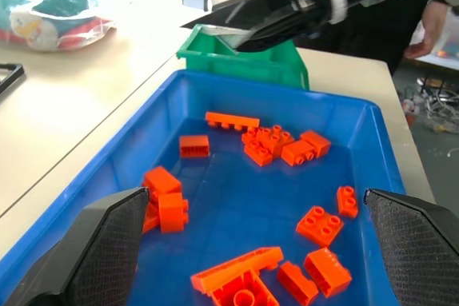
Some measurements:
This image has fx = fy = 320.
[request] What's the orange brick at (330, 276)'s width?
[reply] About 22 mm.
